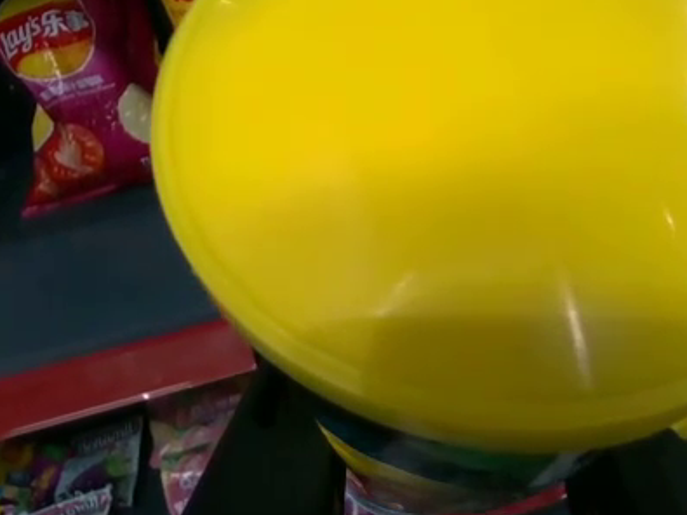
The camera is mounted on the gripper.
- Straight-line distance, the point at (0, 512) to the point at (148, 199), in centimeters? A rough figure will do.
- The direct distance between the point at (0, 512) and the point at (148, 199) works out to 52cm.
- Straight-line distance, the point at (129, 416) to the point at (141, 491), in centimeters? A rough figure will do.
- The direct distance between the point at (129, 416) and the point at (141, 491) works out to 11cm.
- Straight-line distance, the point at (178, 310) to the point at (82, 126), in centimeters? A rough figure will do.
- The direct distance between the point at (178, 310) and the point at (82, 126) works out to 19cm.
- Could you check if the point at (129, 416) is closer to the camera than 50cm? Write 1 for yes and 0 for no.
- 0
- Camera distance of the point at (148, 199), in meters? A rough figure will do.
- The distance between the lens and the point at (148, 199) is 0.49m.
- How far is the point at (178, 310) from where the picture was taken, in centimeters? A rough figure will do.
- The point at (178, 310) is at a depth of 38cm.
